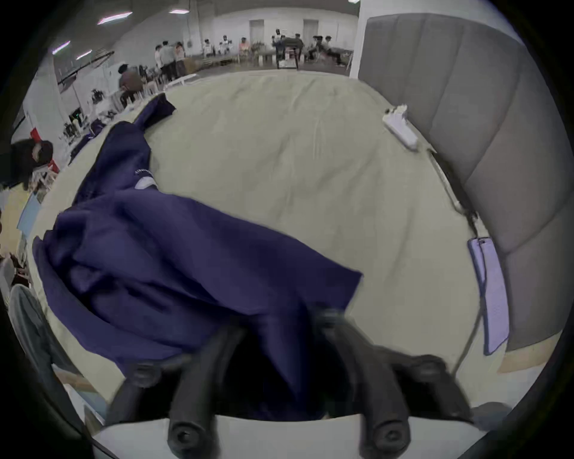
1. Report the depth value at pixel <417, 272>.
around 0.120 m
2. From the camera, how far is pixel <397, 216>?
around 0.150 m
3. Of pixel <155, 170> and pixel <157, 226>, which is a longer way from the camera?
pixel <155, 170>
